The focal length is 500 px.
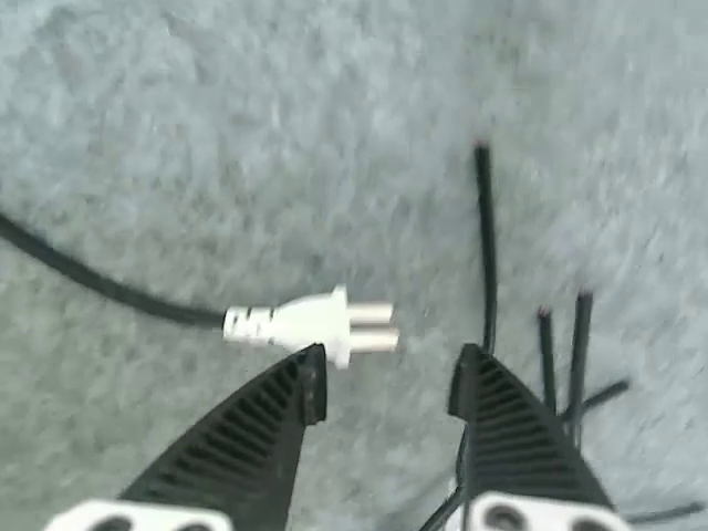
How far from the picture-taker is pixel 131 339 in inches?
6.10

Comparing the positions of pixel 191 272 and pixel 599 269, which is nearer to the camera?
pixel 191 272

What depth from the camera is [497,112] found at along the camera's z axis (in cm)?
18.2

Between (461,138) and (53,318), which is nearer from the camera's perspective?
(53,318)

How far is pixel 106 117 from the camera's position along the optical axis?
0.445 feet

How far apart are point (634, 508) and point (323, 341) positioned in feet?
0.799

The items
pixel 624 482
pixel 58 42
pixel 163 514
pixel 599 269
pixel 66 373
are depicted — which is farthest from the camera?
pixel 624 482

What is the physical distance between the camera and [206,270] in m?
0.158

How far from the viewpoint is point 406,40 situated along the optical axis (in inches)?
6.36

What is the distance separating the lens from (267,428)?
3.81 inches

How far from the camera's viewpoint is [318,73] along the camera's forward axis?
0.504 ft

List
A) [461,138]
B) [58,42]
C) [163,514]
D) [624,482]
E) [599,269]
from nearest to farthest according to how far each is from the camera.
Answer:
[163,514] < [58,42] < [461,138] < [599,269] < [624,482]

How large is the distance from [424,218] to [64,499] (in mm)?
153

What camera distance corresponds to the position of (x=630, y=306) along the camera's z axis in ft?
0.790

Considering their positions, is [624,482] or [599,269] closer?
[599,269]

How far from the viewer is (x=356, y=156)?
6.55 inches

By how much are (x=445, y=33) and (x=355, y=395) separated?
13.3cm

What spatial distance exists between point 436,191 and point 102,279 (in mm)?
113

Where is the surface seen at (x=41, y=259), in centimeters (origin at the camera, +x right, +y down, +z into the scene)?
(-8.5, 0.0, 13.9)

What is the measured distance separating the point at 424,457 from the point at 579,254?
111 millimetres

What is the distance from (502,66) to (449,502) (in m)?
0.191

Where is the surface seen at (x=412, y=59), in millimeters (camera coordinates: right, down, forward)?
(21, -65, 164)

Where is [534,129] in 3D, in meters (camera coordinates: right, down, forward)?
(0.070, -0.049, 0.190)
